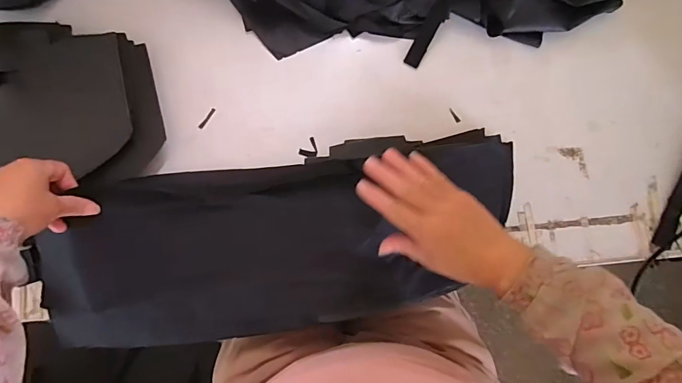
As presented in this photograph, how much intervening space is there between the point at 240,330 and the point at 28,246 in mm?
270

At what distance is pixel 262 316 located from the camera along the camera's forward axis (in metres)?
0.476

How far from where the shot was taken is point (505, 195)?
0.518 metres

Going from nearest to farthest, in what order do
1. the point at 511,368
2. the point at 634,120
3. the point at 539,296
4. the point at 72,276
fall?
1. the point at 539,296
2. the point at 72,276
3. the point at 634,120
4. the point at 511,368

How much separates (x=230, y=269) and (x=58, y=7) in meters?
0.397

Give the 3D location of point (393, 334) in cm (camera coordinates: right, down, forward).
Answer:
(6.9, 18.9, 53.8)

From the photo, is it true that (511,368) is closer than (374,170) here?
No

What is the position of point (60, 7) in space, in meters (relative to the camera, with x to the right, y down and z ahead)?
(-0.353, -0.231, 0.512)

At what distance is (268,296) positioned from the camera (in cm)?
47.7

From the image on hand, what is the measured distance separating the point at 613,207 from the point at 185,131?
0.549 metres

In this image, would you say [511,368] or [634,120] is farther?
[511,368]

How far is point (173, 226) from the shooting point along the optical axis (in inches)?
18.86

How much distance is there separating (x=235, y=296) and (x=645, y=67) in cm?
60.4

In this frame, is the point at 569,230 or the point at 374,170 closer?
the point at 374,170

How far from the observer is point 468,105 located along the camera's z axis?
528 millimetres

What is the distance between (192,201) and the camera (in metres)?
0.483

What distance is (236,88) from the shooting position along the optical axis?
52.3 centimetres

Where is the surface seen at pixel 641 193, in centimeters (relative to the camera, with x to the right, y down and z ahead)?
(38.6, 0.2, 52.3)

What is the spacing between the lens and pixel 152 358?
40.84 inches

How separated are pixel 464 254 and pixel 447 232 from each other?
0.027 meters

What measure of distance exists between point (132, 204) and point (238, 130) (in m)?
0.151

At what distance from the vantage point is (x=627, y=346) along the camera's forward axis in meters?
0.336

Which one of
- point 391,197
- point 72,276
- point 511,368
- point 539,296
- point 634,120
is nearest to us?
point 539,296
